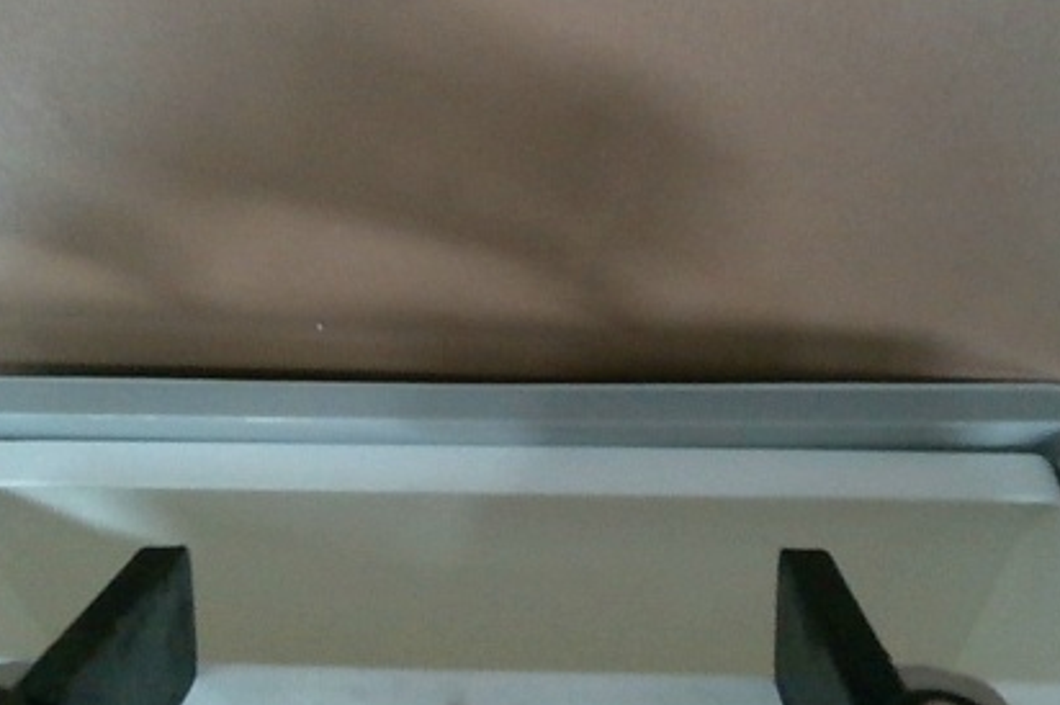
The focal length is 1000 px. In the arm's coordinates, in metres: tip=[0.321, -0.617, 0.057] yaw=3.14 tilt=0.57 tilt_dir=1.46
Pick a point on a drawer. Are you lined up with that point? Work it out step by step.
Drawer: pixel (492, 415)
Spot straight below the gripper: (519, 316)
Offset right in the picture ≈ -0.006 m
Offset up in the picture ≈ -0.018 m
Picture right, in the arm's axes = (cos(yaw), sin(yaw)) = (cos(3.14), sin(3.14)) = (-1.000, 0.002)
Picture up, in the arm's axes = (-sin(yaw), cos(yaw)) = (-0.002, -1.000)
Move = offset right × picture right + offset up × picture up = -0.006 × (-1.000, 0.002) + (-0.018) × (-0.002, -1.000) = (0.006, 0.018) m
New position = tip + move = (0.321, -0.617) + (0.006, 0.018) = (0.327, -0.599) m
Length of the move = √(0.006² + 0.018²) = 0.019 m
Lined up (within 0.02 m)? 0.019 < 0.02, so yes
